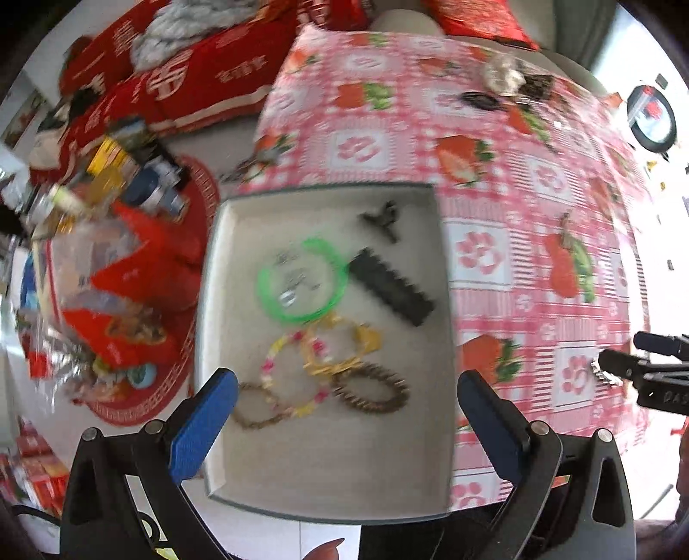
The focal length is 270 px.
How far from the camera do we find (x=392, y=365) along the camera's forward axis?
0.21m

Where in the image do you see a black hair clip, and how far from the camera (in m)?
(390, 293), 0.223 m

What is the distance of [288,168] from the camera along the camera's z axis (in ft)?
0.92

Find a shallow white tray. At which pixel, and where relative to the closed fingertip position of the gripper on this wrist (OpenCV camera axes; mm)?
[328, 466], offset (-16, 114, 64)

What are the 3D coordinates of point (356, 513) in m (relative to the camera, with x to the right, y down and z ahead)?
(0.007, 0.185, 0.169)

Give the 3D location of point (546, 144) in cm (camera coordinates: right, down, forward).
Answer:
(29.5, -22.1, 26.3)

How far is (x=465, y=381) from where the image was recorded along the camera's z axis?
0.298ft

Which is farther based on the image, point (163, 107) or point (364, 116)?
point (163, 107)

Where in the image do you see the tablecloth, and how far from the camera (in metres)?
(494,173), 0.255 metres

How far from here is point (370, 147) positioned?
10.80 inches

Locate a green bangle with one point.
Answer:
(300, 279)

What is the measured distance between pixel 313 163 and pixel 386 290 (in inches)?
6.80

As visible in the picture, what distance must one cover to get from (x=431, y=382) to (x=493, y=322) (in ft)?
0.27

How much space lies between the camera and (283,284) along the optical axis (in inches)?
9.20

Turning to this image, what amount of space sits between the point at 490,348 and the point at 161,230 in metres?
0.50

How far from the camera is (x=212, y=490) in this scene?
170 millimetres

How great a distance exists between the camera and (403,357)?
21.2 centimetres

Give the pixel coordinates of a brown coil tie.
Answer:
[369, 390]

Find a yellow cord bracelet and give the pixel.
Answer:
[344, 348]

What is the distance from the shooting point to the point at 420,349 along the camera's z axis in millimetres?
213

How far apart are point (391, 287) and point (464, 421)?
0.14 meters

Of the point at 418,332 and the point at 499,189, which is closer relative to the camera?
the point at 418,332

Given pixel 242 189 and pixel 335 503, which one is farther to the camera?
pixel 242 189
